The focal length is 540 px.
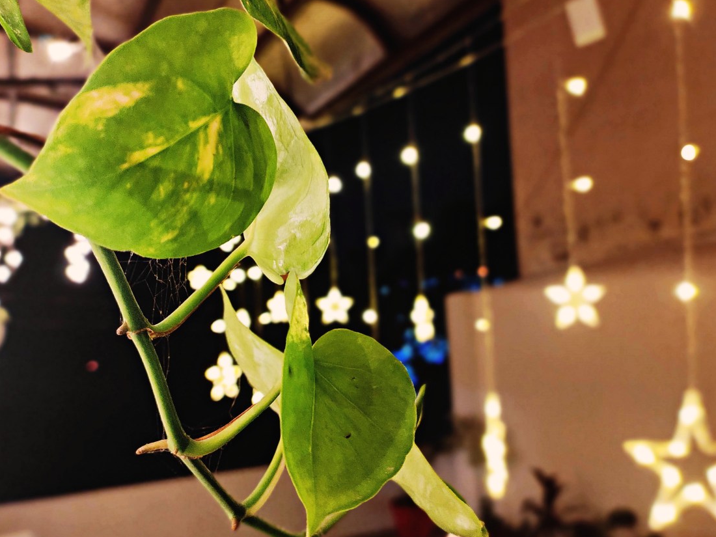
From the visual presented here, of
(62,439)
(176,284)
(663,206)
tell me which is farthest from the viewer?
(663,206)

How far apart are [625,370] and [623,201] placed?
0.67 metres

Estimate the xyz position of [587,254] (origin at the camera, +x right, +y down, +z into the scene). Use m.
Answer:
(0.98, -0.06, 2.35)

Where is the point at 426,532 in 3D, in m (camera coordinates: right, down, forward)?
(0.24, 0.94, 1.91)

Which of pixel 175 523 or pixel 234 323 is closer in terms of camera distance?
pixel 234 323

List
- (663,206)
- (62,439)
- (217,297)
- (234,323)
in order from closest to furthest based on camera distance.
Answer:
1. (234,323)
2. (217,297)
3. (62,439)
4. (663,206)

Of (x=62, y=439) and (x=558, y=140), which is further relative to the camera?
(x=558, y=140)

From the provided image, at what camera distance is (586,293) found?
2262 millimetres

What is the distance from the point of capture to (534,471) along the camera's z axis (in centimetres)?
245

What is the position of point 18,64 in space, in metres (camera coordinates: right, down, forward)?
(-0.41, -0.24, 0.63)

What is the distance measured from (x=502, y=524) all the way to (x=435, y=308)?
1088mm

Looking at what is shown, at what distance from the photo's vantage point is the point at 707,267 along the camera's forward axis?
74.4 inches

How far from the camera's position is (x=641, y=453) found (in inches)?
80.5

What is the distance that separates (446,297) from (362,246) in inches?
21.6

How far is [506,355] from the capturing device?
2589mm

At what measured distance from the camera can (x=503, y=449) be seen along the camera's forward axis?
8.27ft

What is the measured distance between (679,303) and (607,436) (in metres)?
0.61

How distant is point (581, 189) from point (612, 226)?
211 millimetres

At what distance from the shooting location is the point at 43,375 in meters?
0.55

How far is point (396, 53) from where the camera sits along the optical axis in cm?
214

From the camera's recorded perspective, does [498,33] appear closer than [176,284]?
No

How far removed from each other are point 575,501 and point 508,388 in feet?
1.78

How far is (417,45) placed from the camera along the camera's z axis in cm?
215
